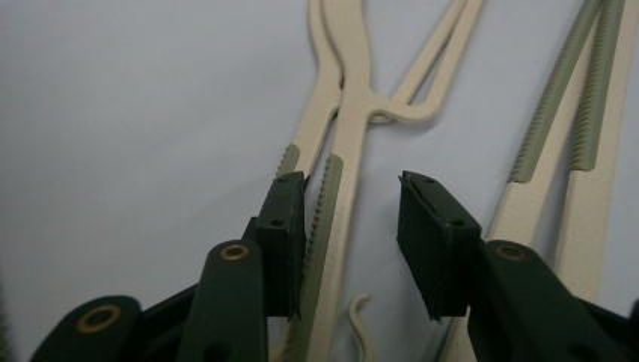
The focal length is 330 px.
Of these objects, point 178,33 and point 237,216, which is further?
point 178,33

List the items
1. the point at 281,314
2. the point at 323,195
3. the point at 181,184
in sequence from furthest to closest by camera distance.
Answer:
the point at 181,184 > the point at 323,195 > the point at 281,314

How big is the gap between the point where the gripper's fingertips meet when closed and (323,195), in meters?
0.02

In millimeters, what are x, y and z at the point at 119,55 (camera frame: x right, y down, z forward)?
(-88, -56, 143)

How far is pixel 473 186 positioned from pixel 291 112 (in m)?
0.07

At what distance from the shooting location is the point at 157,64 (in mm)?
140

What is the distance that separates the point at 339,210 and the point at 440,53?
0.282 ft

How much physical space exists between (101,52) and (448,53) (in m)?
0.15

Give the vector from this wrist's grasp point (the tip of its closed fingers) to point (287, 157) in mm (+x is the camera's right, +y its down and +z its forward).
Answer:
(-21, -16, 4)

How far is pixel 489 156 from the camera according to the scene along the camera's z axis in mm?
117

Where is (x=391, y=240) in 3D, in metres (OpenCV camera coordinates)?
(0.023, 0.019, 0.107)

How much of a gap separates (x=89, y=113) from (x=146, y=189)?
0.05 meters

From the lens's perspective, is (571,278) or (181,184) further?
(181,184)

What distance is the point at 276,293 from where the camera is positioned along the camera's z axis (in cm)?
7.4

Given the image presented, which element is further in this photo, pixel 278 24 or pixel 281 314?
pixel 278 24

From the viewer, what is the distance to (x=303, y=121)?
124 millimetres

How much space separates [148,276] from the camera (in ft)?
0.35

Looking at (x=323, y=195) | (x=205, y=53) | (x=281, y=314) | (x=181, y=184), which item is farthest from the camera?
(x=205, y=53)

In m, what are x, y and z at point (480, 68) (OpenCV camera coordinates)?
(0.065, -0.045, 0.131)

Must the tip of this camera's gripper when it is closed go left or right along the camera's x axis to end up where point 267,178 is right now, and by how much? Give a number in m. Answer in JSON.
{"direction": "left", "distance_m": 0.028}

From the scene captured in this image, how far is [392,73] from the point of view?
0.13m

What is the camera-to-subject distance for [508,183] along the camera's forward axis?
0.11 meters

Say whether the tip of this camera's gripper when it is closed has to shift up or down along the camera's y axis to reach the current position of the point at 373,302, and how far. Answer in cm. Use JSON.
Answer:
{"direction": "down", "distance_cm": 3.0}

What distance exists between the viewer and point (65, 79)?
139mm

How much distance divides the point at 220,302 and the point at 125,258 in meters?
0.07

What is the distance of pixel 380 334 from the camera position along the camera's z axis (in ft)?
0.32

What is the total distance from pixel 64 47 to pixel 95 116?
0.04 meters
